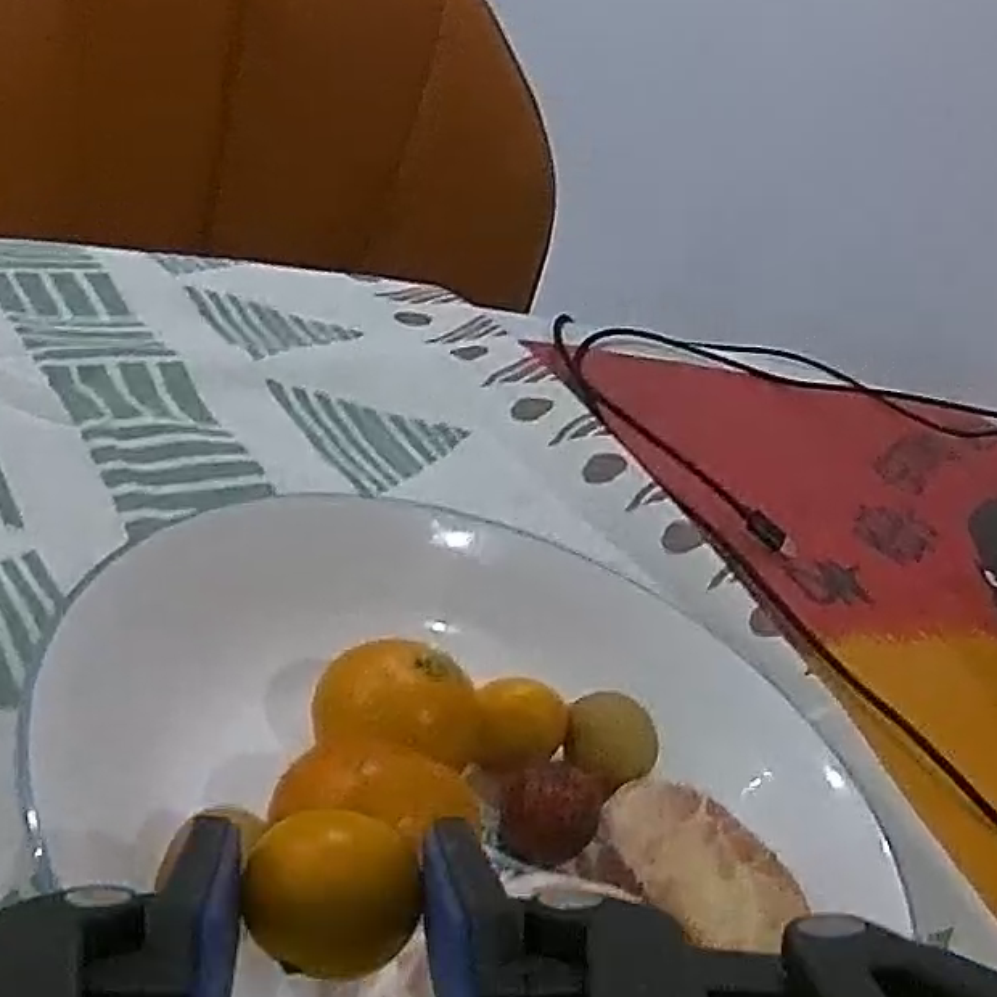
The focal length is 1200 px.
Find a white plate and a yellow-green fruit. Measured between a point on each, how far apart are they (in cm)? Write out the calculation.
White plate: pixel (176, 676), depth ~ 26.8 cm
Yellow-green fruit: pixel (613, 740), depth ~ 29.4 cm
Offset in the image plane ~ 10.7 cm
Depth offset = 29.4 - 26.8 = 2.6 cm
Straight-line distance = sqrt(offset in the image plane**2 + depth offset**2) = sqrt(10.7**2 + 2.6**2) = 11.0 cm
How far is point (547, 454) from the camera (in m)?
0.45
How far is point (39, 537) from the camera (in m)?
0.32
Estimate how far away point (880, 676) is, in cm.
42.2
